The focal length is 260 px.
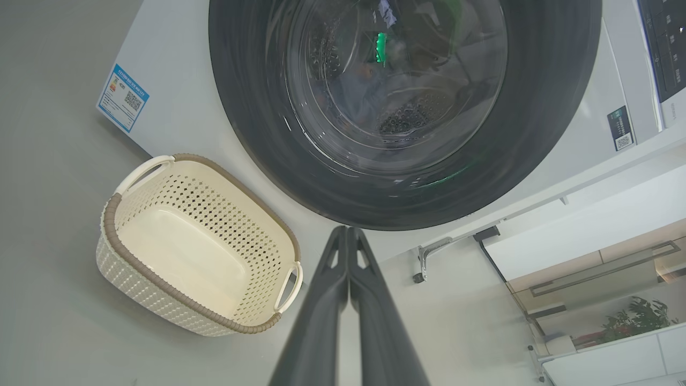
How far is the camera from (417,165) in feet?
1.301

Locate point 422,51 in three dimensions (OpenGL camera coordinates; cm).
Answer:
(10.5, 20.8, -34.8)

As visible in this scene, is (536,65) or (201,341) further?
(201,341)

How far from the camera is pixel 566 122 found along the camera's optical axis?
0.308 meters

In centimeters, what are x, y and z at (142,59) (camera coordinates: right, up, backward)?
(-29.5, 21.4, -36.9)

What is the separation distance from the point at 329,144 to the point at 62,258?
372mm

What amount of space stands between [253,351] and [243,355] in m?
0.023

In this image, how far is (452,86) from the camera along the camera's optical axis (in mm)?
359

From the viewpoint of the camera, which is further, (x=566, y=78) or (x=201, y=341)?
(x=201, y=341)

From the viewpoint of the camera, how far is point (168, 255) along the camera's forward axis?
39.8cm

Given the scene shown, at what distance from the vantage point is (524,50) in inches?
12.02

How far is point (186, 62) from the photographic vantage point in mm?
361

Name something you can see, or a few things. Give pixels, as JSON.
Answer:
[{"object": "plant", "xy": [634, 320]}, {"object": "glass", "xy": [370, 88]}]

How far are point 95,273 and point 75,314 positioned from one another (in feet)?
0.169

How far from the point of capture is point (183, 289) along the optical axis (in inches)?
15.44

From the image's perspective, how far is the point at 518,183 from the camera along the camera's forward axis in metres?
0.348

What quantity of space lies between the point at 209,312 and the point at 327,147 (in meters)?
0.274
